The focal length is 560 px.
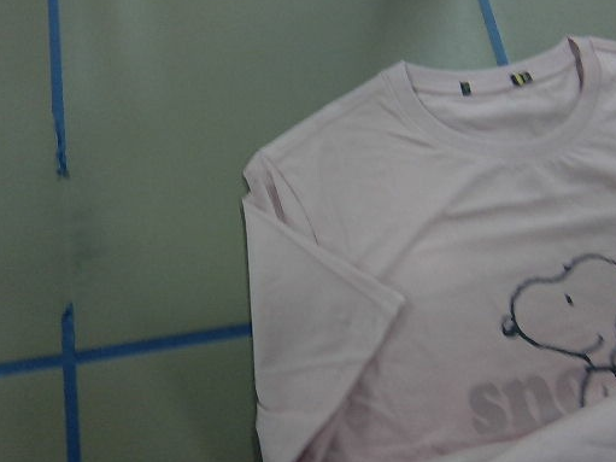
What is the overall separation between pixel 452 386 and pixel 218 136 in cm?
28.0

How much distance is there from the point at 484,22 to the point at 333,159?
0.198 meters

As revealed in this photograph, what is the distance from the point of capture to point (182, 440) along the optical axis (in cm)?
41.3

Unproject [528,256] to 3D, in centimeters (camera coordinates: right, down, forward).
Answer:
(17.9, 2.1, 45.7)

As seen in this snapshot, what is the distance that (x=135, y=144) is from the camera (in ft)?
1.583

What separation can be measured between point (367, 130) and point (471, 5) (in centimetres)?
16.5

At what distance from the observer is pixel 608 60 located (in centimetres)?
51.0

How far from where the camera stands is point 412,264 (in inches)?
17.86

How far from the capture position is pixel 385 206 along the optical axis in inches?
18.38

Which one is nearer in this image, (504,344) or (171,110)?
(504,344)

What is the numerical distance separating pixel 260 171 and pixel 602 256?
0.946 feet

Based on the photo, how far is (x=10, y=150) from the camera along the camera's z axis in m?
0.479

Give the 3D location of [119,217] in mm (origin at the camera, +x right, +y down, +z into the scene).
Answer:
(-156, -11, 464)

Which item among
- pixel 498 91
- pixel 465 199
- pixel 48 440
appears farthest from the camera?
pixel 498 91

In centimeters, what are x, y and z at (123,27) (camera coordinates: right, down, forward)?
(-16.9, -18.7, 51.5)

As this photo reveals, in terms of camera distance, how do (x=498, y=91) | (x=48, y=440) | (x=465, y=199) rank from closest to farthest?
(x=48, y=440) → (x=465, y=199) → (x=498, y=91)

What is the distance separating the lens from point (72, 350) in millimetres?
432

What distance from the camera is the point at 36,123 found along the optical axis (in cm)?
48.7

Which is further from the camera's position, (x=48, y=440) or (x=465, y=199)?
(x=465, y=199)

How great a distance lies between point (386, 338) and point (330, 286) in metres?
0.059

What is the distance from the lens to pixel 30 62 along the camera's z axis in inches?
19.84

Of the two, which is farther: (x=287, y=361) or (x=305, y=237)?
(x=305, y=237)

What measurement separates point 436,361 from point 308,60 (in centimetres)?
28.3
